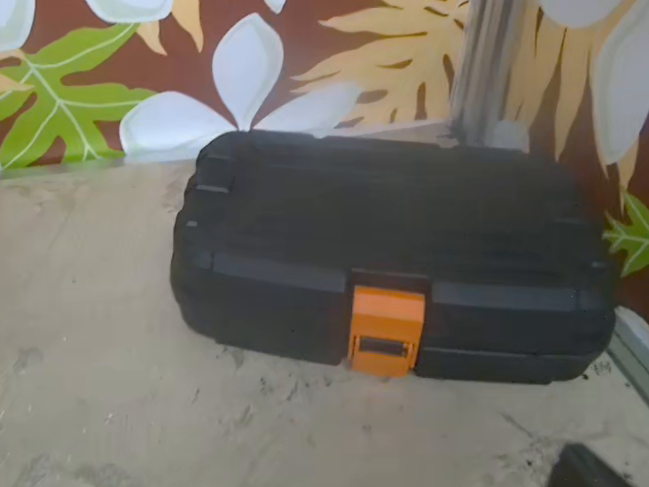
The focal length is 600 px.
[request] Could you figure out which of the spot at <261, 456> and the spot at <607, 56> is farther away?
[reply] The spot at <607, 56>
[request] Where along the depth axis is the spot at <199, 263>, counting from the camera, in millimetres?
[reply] 329 millimetres
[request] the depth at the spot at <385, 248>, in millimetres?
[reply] 338 millimetres
